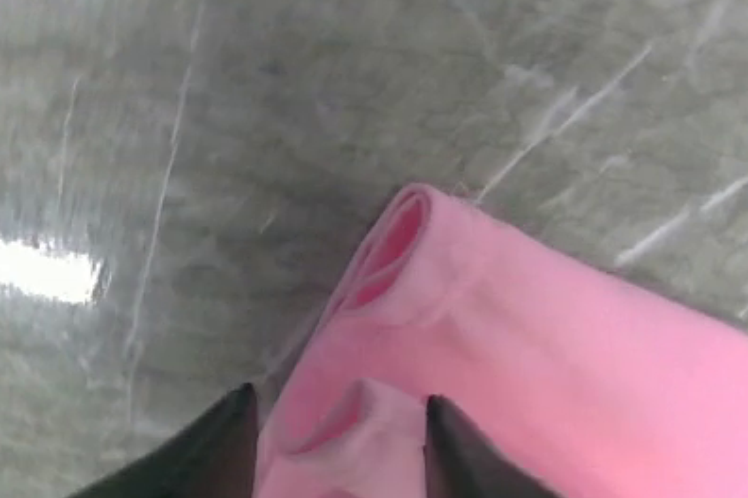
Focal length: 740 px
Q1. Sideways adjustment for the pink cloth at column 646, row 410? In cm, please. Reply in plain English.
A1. Looks like 8.9 cm to the right.

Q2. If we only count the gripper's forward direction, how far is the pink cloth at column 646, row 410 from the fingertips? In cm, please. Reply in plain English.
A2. That'd be 4.0 cm.

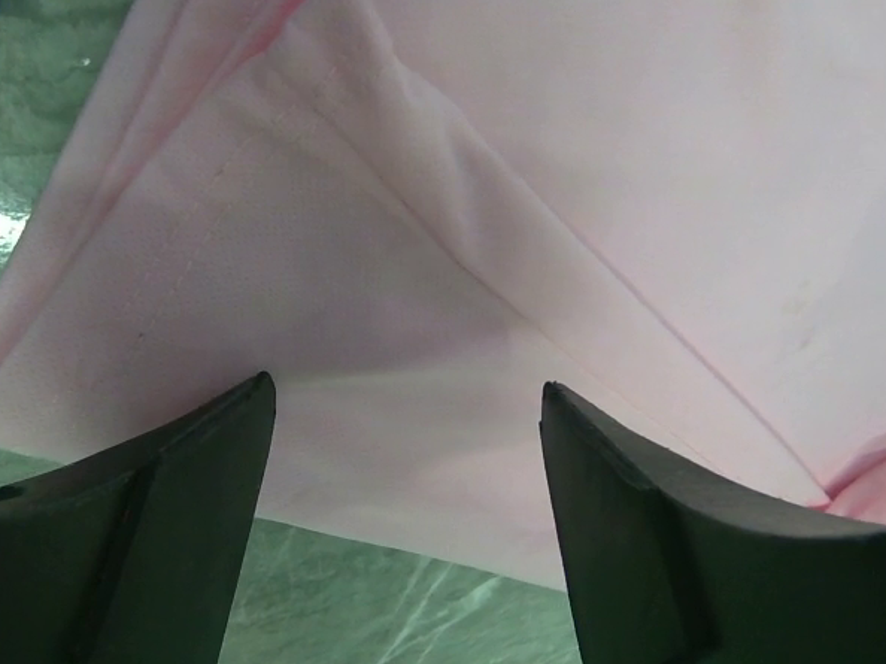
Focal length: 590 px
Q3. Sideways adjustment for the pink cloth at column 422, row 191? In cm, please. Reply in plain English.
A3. Looks like 0.4 cm to the right.

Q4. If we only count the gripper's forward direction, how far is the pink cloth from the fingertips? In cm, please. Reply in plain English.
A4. That'd be 3.8 cm.

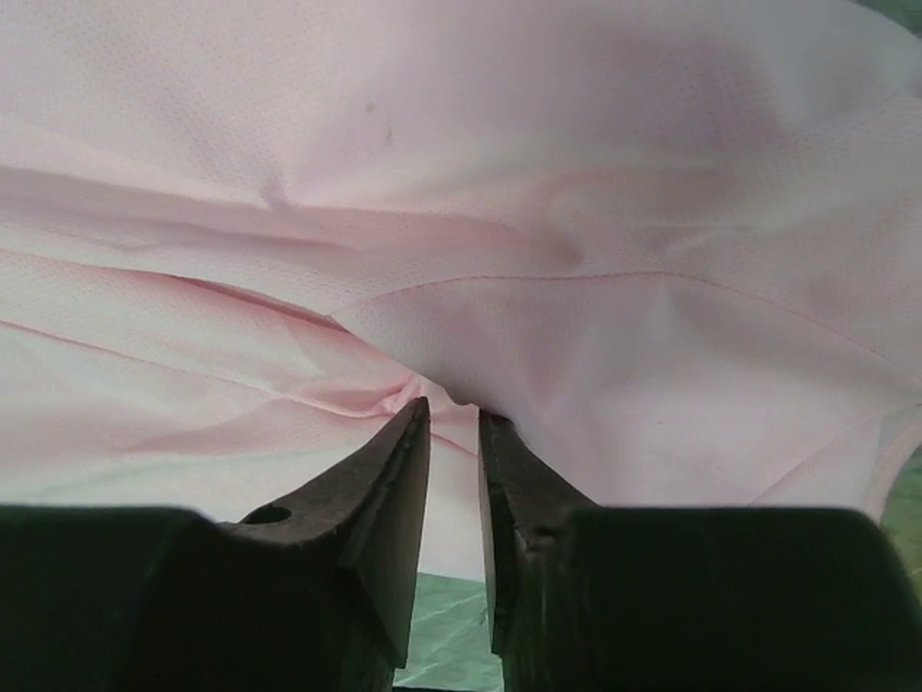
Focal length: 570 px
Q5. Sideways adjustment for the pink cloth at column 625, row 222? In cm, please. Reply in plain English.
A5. Looks like 4.6 cm to the right.

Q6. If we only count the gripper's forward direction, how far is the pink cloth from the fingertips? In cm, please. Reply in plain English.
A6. That'd be 4.0 cm.

